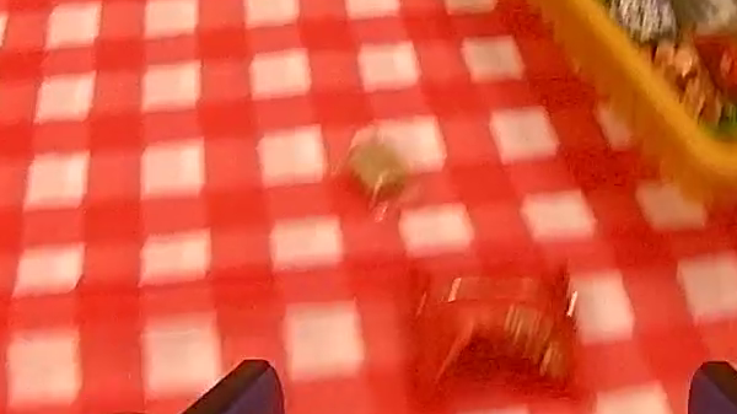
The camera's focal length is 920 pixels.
**Assess: is the red candy seen at (480, 322) too wide for a finger spread of 0.08 m?
(1) No
(2) Yes**
1

**which way must the red candy seen at (480, 322) travel sideways to end up centred in the photo?
(1) left
(2) right**
1

